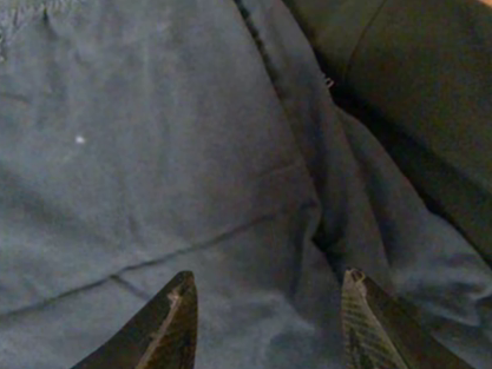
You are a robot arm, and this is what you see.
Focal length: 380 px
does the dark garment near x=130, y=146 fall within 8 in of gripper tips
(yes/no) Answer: Yes.
